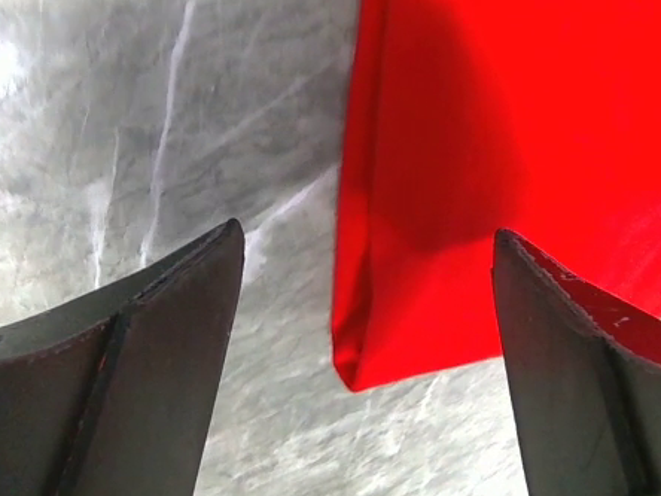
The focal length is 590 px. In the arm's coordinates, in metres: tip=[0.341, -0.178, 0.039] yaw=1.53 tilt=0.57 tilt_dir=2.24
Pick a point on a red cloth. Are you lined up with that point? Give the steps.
Red cloth: pixel (611, 54)
Where the gripper would land: (329, 188)
Gap right in the image ≈ 0.091 m
Gap up in the image ≈ 0.031 m
Image right, in the arm's axes = (cos(yaw), sin(yaw)) = (cos(1.53), sin(1.53)) = (0.041, 0.999)
Image up, in the arm's axes = (-sin(yaw), cos(yaw)) = (-0.999, 0.041)
Move = gap right · image right + gap up · image up = 0.091 · (0.041, 0.999) + 0.031 · (-0.999, 0.041) = (-0.027, 0.092) m
New position = tip + move = (0.341, -0.178) + (-0.027, 0.092) = (0.314, -0.086) m
Distance to move = √((-0.027)² + 0.092²) = 0.096 m
Lined up (within 0.02 m)? 0.096 ≥ 0.02, so no
